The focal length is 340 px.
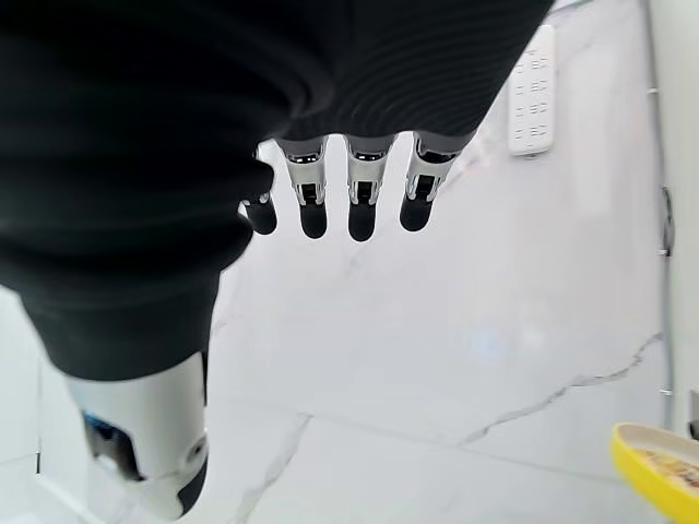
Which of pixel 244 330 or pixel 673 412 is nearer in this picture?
pixel 673 412

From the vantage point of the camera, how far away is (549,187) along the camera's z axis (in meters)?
0.64

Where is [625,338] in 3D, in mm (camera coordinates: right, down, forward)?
(491, 98, 580)

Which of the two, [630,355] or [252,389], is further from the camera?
[252,389]

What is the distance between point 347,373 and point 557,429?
0.44 m

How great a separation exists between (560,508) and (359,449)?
1.335 feet

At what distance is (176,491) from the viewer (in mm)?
83

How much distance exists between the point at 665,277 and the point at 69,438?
1681mm

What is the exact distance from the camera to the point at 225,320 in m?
1.10

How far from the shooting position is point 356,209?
7.14 inches

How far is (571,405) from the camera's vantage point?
2.027ft

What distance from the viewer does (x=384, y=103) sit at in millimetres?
87

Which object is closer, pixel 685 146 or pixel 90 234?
pixel 90 234

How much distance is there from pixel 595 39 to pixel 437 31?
790mm

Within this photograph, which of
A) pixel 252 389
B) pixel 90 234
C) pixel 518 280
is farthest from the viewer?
pixel 252 389

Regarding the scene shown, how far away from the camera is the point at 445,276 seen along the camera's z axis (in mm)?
736

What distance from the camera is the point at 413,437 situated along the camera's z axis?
765mm

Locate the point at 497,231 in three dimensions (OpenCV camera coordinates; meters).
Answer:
(0.326, -0.096, 0.684)

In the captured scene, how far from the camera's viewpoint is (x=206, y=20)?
4.8 cm

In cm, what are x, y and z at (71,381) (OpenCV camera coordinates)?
(-5.1, 2.0, 6.7)

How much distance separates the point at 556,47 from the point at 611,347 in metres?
0.54

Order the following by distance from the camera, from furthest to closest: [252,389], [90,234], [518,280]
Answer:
[252,389], [518,280], [90,234]

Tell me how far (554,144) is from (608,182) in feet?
0.37
